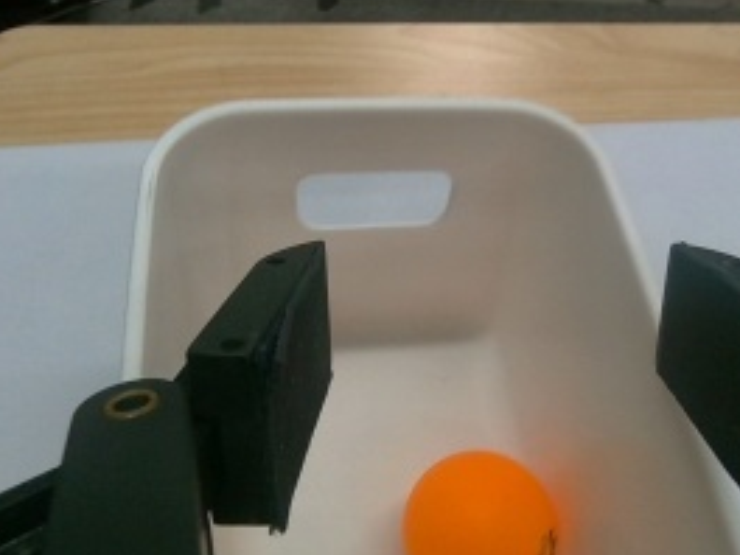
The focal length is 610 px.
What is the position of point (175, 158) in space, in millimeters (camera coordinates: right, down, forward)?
(-40, -25, 130)

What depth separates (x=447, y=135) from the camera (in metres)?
0.146

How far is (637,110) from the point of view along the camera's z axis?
315mm

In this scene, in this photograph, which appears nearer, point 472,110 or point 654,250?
point 472,110

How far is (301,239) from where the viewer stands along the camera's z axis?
17.1 centimetres

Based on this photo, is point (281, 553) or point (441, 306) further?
point (441, 306)

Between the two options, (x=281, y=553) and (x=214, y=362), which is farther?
(x=281, y=553)

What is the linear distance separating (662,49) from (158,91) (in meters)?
0.281

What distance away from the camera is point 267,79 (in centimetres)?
31.4

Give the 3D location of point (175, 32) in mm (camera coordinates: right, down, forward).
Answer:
(-101, -128, 330)

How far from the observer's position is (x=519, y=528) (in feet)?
0.501

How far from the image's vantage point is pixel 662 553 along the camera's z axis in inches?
4.46

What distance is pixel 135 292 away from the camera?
110mm

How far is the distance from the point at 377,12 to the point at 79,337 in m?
1.369

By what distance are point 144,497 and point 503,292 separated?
0.147m

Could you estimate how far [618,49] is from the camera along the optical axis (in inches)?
13.45

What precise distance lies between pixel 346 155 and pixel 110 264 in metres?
0.119

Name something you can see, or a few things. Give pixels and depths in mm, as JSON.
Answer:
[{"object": "white bin", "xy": [402, 135], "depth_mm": 145}]
